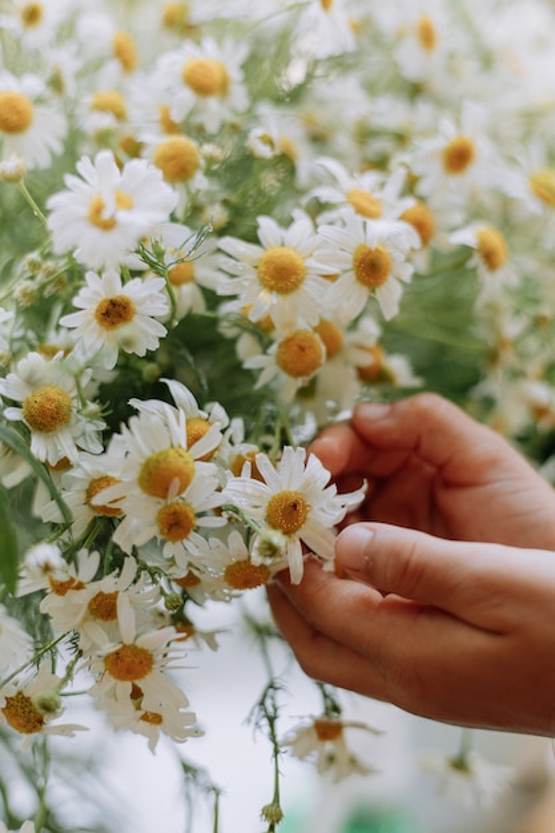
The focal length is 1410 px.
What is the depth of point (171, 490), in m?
0.32
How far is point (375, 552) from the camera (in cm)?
33.2
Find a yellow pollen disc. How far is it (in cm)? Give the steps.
Location: (167, 473)
Edges: (140, 487), (192, 458)
Span in the image = √((192 − 140)² + (487 − 458)²) = 60 px
Physical span ≈ 1.3 cm
Depth = focal length × physical span / span in the image = 1410 × 1.3 / 60 = 30.6 cm
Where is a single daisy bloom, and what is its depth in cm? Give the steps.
Location: (294, 504)
Edges: (254, 459), (334, 540)
Span in the image = √((334 − 254)² + (540 − 459)²) = 114 px
Physical span ≈ 2.7 cm
Depth = focal length × physical span / span in the image = 1410 × 2.7 / 114 = 33.4 cm
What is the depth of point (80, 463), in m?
0.33
